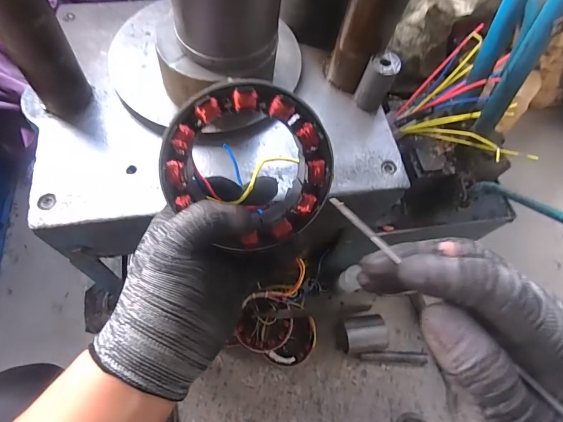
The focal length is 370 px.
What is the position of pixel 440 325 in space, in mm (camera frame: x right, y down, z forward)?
(75, 55, 188)

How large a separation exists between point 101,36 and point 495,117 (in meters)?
0.58

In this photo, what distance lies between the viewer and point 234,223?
23.6 cm

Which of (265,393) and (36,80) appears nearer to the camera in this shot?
(36,80)

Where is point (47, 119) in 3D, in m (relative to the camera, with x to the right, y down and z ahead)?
(-0.309, -0.120, 0.448)

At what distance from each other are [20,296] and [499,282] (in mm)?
900

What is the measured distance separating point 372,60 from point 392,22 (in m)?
0.05

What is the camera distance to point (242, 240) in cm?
26.1

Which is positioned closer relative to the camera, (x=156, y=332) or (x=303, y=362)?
(x=156, y=332)

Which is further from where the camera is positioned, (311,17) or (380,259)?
(311,17)

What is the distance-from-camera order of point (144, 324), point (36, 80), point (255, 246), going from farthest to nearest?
1. point (36, 80)
2. point (255, 246)
3. point (144, 324)

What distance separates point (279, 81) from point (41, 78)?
11.58 inches

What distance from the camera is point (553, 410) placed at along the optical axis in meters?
0.18

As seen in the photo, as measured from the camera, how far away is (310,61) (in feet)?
1.77

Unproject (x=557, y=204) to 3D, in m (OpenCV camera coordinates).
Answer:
(0.745, -0.022, 1.080)

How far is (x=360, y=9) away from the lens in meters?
0.42

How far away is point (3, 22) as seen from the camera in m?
0.33

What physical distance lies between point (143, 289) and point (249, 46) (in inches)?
11.61

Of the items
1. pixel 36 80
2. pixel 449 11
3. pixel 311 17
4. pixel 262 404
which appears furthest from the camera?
pixel 262 404

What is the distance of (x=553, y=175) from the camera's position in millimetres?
1081

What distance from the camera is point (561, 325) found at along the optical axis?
18.8 centimetres

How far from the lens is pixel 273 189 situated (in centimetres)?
29.4

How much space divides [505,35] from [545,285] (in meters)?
0.69
